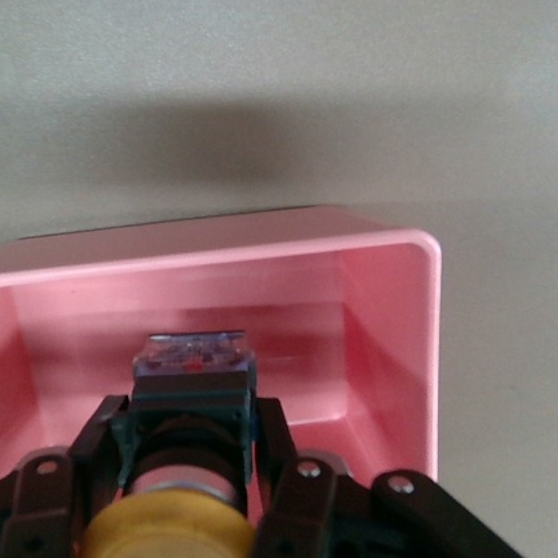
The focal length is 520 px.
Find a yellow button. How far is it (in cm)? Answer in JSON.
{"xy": [170, 514], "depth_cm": 10.1}
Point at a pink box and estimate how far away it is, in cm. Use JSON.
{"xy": [386, 318], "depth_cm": 16.9}
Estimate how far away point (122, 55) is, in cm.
18.2
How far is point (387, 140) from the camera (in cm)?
19.4
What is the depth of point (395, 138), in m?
0.19
